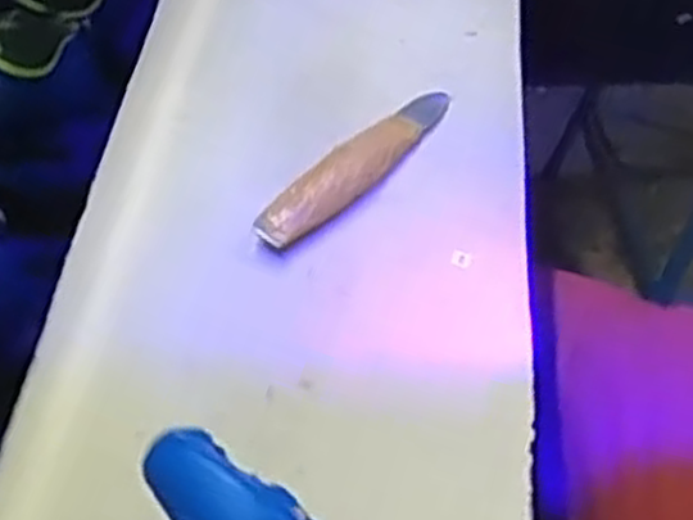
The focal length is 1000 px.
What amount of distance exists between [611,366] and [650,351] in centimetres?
3.0

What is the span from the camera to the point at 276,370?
52.7cm

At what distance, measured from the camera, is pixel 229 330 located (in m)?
0.536

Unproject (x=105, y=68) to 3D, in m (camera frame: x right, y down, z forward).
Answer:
(-0.173, -0.137, 0.710)

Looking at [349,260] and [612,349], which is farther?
[612,349]

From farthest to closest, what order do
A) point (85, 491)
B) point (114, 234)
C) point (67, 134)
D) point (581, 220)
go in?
point (581, 220), point (67, 134), point (114, 234), point (85, 491)

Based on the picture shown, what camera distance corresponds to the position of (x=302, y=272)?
56.8 cm

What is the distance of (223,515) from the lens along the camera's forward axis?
399mm

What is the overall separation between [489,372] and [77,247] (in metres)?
0.239

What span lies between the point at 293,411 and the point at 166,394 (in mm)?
65

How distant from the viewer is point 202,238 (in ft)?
1.908

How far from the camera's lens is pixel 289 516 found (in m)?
0.400

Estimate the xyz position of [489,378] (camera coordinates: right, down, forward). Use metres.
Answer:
(0.075, 0.062, 0.534)

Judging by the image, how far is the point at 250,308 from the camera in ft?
1.796

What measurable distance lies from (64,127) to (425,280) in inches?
11.74

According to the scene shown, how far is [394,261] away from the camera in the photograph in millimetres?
574

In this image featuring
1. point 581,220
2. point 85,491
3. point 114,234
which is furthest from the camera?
point 581,220

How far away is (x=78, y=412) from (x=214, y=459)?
129 mm

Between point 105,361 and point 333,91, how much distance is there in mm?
243

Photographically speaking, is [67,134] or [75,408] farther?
[67,134]

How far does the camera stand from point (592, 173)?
1584 millimetres

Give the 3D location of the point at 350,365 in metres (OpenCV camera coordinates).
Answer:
(0.002, 0.055, 0.533)

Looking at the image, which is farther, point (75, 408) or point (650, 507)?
point (650, 507)
